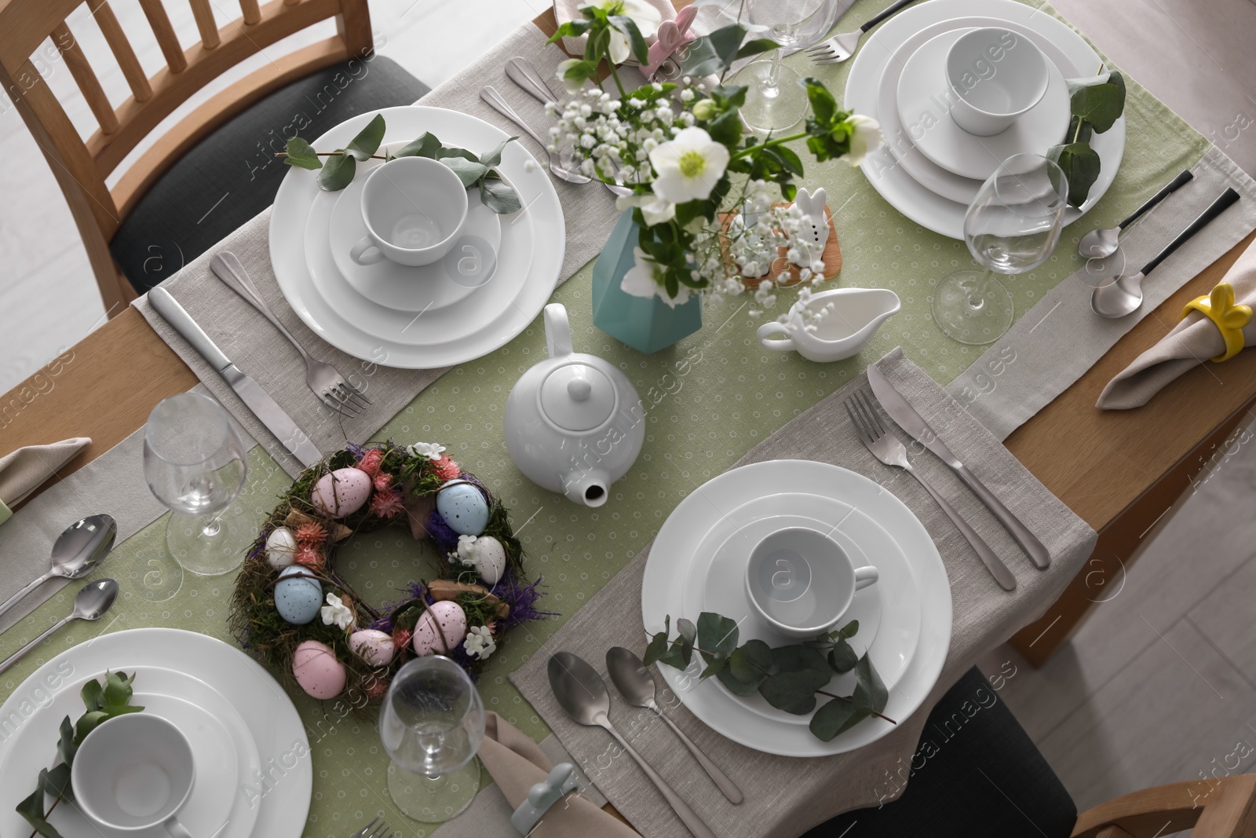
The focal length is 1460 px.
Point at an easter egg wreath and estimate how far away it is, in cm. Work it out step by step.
Location: (359, 630)
Opposite edges: (231, 620), (512, 532)
Size in pixels = sqrt((512 - 231)^2 + (620 - 532)^2) = 294 px
True size ≈ 24.0 cm
Distance = focal length * true size / size in pixels = 1460 * 24.0 / 294 = 119.2 cm
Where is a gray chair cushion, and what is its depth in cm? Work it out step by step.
Location: (245, 166)
Opposite edges: (119, 261), (391, 60)
Size in pixels = sqrt((391 - 119)^2 + (261 - 60)^2) = 338 px
True size ≈ 37.0 cm
Distance = focal length * true size / size in pixels = 1460 * 37.0 / 338 = 159.8 cm
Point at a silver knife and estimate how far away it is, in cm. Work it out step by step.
Location: (951, 460)
Opposite edges: (868, 367), (1049, 565)
Size in pixels = sqrt((1049 - 868)^2 + (565 - 367)^2) = 268 px
True size ≈ 23.6 cm
Distance = focal length * true size / size in pixels = 1460 * 23.6 / 268 = 128.6 cm
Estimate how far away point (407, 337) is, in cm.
128.3
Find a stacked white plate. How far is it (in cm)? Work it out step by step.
Location: (879, 609)
Opposite edges: (659, 536), (945, 649)
Size in pixels = sqrt((945 - 659)^2 + (649 - 536)^2) = 308 px
True size ≈ 25.9 cm
Distance = focal length * true size / size in pixels = 1460 * 25.9 / 308 = 122.8 cm
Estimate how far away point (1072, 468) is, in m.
1.293
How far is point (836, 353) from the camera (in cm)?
129.2
